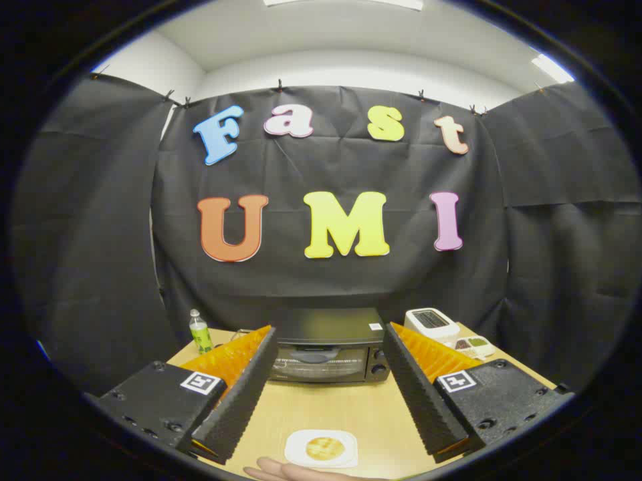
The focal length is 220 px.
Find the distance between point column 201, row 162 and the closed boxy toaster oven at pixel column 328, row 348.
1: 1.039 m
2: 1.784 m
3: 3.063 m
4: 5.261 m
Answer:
1: 1.039 m
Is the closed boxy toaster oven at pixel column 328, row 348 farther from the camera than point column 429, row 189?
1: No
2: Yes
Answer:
1: No
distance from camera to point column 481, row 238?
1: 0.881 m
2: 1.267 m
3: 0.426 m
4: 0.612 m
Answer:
1: 0.881 m
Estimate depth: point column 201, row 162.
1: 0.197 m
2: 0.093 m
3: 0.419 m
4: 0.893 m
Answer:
4: 0.893 m
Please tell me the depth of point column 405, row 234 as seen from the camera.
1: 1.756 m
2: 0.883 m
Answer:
2: 0.883 m
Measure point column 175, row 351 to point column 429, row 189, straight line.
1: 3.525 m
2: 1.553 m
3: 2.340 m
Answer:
2: 1.553 m
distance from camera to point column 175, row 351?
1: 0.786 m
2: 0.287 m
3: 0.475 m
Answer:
1: 0.786 m
